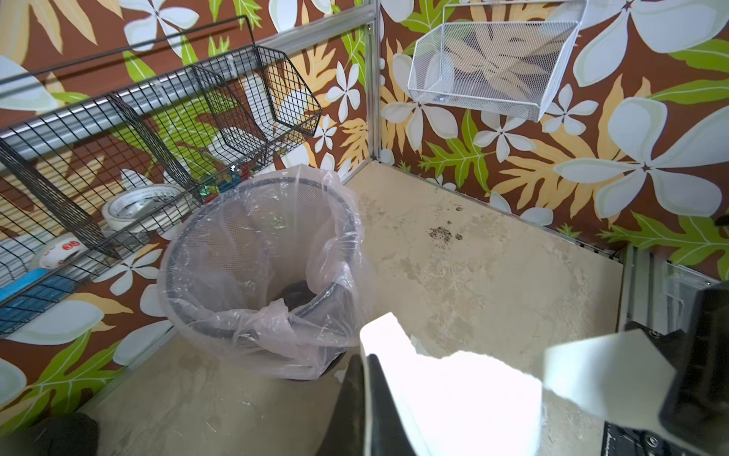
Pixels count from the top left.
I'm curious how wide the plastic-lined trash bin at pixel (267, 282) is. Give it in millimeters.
220 mm
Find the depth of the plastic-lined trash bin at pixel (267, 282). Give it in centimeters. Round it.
48 cm
